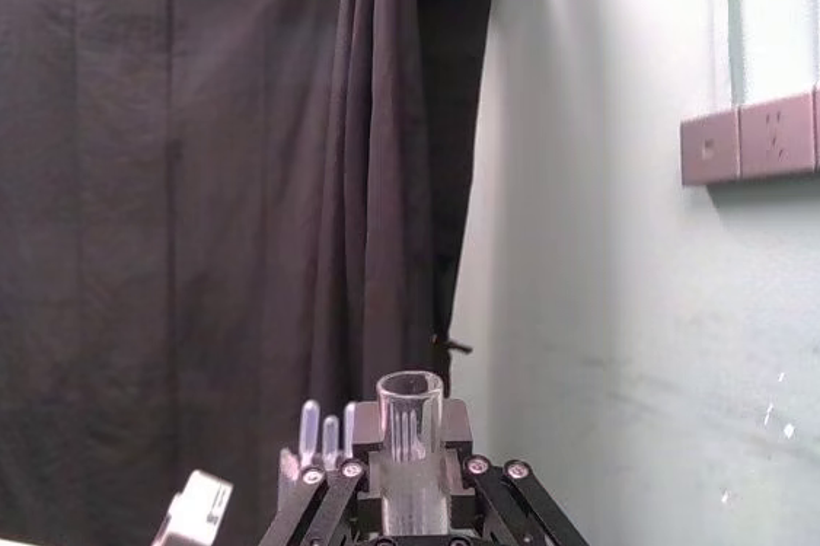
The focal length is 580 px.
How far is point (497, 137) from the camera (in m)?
1.320
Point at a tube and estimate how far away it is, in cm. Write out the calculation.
Location: (417, 510)
Edge pixels: (382, 454), (443, 452)
Span in the image = sqrt((443 - 382)^2 + (454 - 452)^2) = 61 px
Actual span: about 1.6 cm
Distance = focal length * actual span / span in the image = 580 * 1.6 / 61 = 15.2 cm
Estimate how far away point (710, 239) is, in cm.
76.1
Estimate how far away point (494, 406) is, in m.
1.266
